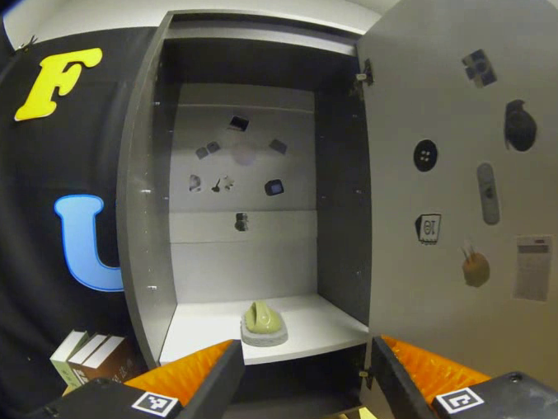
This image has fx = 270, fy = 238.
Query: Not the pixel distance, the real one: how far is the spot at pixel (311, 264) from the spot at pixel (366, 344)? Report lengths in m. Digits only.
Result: 0.302
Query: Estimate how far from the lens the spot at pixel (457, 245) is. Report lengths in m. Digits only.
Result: 0.236
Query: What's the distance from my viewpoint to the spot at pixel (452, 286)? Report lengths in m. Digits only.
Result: 0.237
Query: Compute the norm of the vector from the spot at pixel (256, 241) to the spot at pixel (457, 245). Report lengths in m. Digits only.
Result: 0.468
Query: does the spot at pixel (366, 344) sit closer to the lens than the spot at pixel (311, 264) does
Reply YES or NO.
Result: YES.
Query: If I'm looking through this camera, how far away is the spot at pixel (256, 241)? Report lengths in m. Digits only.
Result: 0.631
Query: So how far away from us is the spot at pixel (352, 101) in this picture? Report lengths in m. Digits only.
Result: 0.467
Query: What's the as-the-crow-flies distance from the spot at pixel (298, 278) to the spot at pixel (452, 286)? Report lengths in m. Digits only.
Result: 0.451
